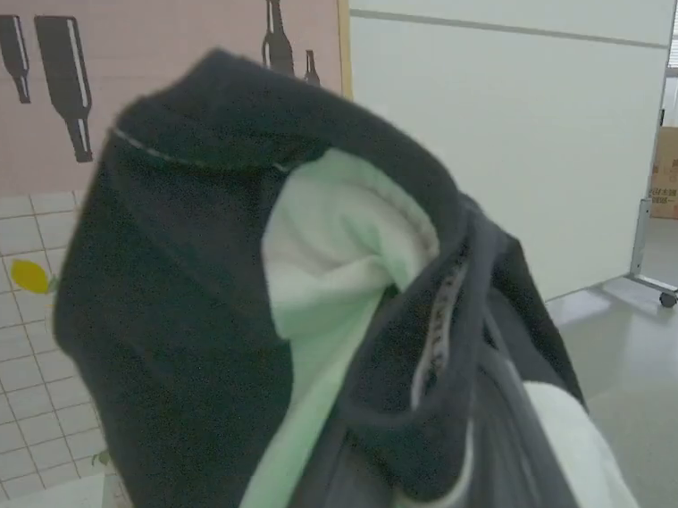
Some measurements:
Can you tell how far the surface at column 615, row 164 is from the camera? Tell me briefly.
Answer:
The surface at column 615, row 164 sits about 1280 mm away.
How far are the surface at column 249, row 46 and the surface at column 289, row 45 from each other? Tell me briefly.
Answer:
About 62 mm apart.
What depth would a depth sensor at the camera report for the surface at column 289, row 45? Tell me briefly.
Answer:
Depth: 696 mm.
I want to know how far the surface at column 552, row 84 is from the camera. Tell me briefly.
Answer:
Depth: 1087 mm.
